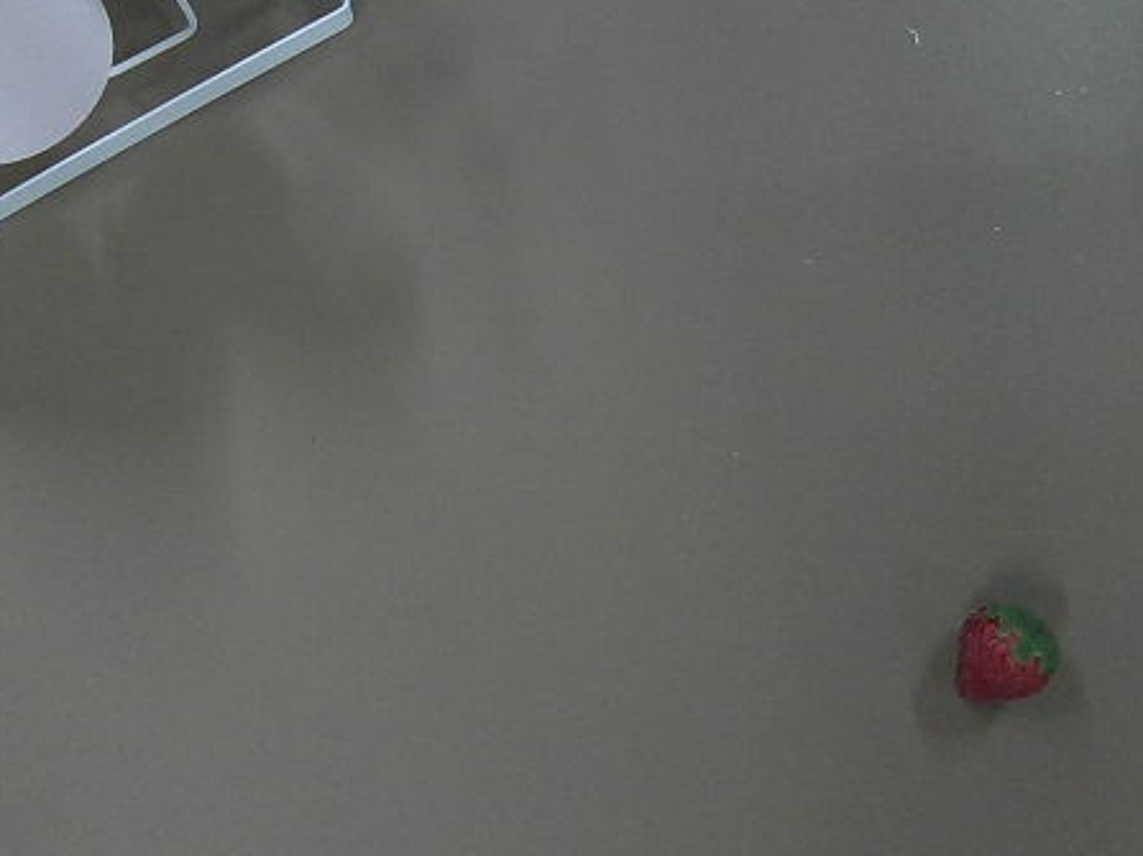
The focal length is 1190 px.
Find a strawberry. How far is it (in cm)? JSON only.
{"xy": [1003, 647], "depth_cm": 39.7}
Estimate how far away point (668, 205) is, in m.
0.460
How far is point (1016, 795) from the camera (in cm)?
41.3
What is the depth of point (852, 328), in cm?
44.9
